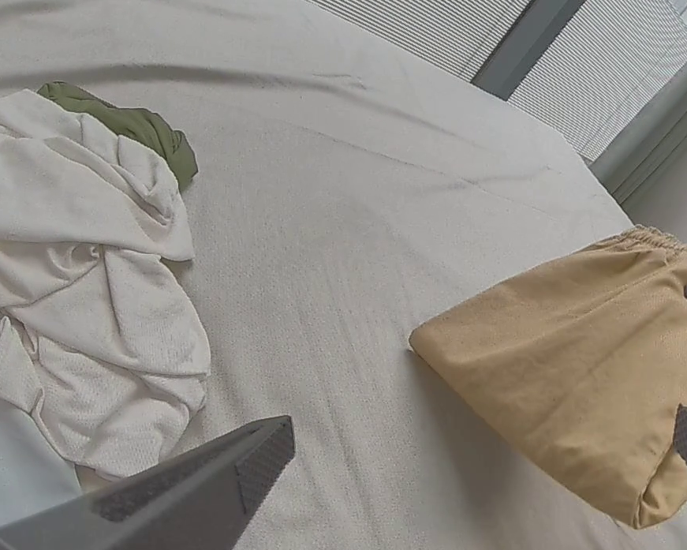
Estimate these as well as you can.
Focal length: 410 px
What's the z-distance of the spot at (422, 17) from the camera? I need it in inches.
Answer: 45.1 inches.
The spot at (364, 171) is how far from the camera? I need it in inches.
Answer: 21.3 inches.
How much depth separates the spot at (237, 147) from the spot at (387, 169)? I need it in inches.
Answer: 4.7 inches.
